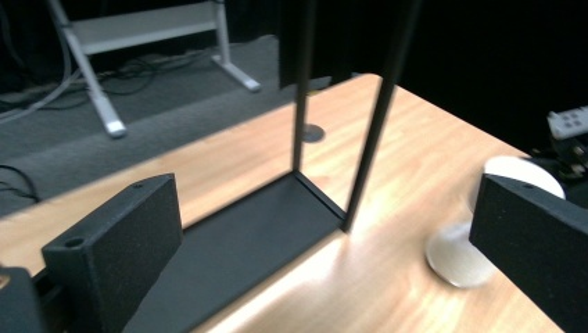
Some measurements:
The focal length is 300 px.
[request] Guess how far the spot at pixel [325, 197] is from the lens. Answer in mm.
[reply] Approximately 375mm.
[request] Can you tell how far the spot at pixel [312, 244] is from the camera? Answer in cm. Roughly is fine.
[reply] Approximately 33cm.
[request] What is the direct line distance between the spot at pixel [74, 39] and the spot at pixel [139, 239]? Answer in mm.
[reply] Approximately 1757mm.
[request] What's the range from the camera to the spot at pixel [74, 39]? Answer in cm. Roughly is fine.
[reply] Approximately 139cm.
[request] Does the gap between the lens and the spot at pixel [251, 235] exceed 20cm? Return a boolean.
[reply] True
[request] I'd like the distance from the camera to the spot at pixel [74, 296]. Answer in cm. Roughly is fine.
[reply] Approximately 6cm.
